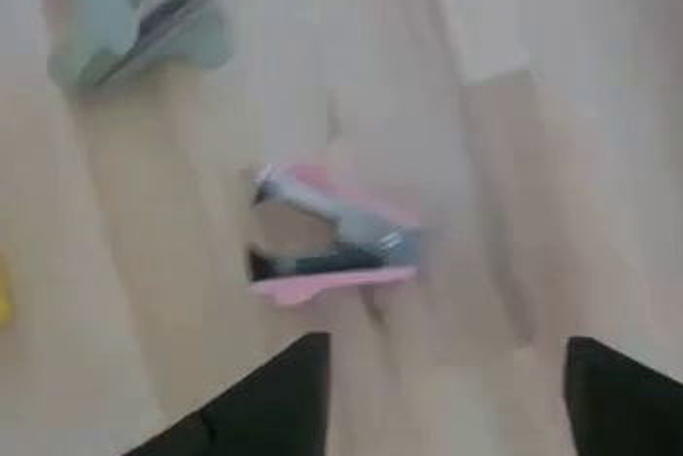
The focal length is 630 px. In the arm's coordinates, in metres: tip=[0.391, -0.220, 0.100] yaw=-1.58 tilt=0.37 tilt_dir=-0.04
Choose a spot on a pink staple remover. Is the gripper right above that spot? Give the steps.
Pink staple remover: pixel (382, 244)
Going straight down, the gripper lands at: (418, 310)
Offset right in the picture: about -0.012 m
Offset up in the picture: about 0.022 m
Picture right, in the arm's axes = (cos(yaw), sin(yaw)) = (cos(-1.58), sin(-1.58)) = (-0.009, -1.000)
Picture up, in the arm's axes = (-sin(yaw), cos(yaw)) = (1.000, -0.009)
Move = offset right * picture right + offset up * picture up = -0.012 * (-0.009, -1.000) + 0.022 * (1.000, -0.009) = (0.022, 0.012) m
New position = tip + move = (0.391, -0.220) + (0.022, 0.012) = (0.413, -0.208) m
Length of the move = sqrt(0.022^2 + 0.012^2) = 0.025 m
Lined up (within 0.02 m)? 0.025 >= 0.02, so no
